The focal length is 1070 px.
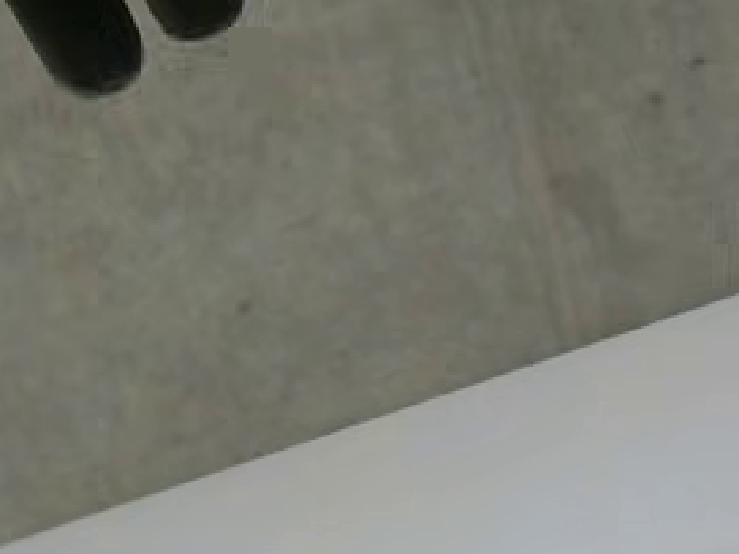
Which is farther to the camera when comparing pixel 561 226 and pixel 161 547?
pixel 561 226

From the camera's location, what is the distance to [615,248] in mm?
736

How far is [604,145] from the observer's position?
720 millimetres

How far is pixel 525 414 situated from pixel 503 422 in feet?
0.047

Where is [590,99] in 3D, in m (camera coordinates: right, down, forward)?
(0.151, -0.121, 0.712)

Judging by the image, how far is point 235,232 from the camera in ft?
2.284

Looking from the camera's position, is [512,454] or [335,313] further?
[335,313]

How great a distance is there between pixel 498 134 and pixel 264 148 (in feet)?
0.508

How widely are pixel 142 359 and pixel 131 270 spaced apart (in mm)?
59

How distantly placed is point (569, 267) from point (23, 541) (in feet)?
1.313

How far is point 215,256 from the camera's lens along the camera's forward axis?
0.698 meters

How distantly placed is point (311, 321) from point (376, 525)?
7.10 inches

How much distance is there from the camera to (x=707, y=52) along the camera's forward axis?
71.7 centimetres

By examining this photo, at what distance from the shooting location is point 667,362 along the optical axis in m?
0.670

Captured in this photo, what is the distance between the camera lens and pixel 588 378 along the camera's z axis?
685 mm

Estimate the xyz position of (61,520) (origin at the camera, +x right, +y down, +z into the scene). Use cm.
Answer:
(-19.9, 15.7, 71.7)

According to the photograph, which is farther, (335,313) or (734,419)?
(335,313)

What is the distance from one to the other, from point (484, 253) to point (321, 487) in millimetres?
192

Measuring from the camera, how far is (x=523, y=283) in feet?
2.399

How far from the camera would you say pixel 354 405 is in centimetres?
73.1

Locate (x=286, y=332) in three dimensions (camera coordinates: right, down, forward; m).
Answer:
(-0.054, 0.036, 0.714)
